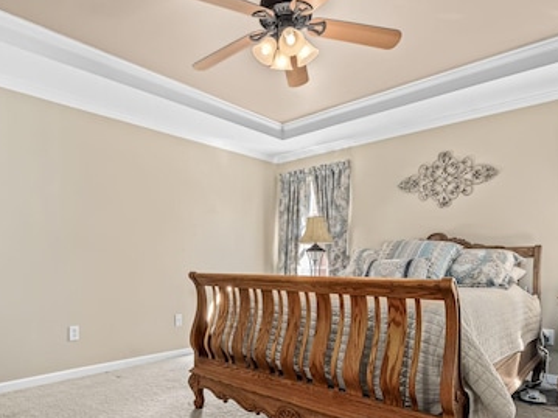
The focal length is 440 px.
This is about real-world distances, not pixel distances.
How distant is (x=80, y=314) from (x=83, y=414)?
43.4 inches

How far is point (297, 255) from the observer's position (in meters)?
5.19

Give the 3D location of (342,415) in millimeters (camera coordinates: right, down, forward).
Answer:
(280, 929, 1888)

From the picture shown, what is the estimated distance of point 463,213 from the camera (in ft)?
13.4

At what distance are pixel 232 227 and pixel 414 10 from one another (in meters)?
2.89

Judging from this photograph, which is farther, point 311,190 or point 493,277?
point 311,190

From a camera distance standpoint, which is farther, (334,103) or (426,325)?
(334,103)

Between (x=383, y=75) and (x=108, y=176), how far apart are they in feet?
8.09

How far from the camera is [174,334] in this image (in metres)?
4.17

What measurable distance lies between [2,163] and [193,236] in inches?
74.7

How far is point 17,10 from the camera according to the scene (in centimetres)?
265

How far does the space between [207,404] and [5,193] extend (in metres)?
2.14

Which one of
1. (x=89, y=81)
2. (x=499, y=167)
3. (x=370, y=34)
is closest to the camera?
(x=370, y=34)

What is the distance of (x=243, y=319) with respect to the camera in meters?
2.47

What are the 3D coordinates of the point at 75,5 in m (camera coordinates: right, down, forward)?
(-1.21, -1.19, 2.63)

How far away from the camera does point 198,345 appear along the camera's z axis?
2.66m

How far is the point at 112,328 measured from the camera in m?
3.65

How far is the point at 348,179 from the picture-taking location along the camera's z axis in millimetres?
4897

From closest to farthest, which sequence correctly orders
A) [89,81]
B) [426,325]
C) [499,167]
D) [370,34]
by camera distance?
[426,325]
[370,34]
[89,81]
[499,167]

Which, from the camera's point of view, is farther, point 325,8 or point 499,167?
point 499,167

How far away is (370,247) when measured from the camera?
4.54 metres

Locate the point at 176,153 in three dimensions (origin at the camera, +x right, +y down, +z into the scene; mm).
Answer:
(-1053, -546, 4419)

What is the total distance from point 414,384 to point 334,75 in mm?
2674
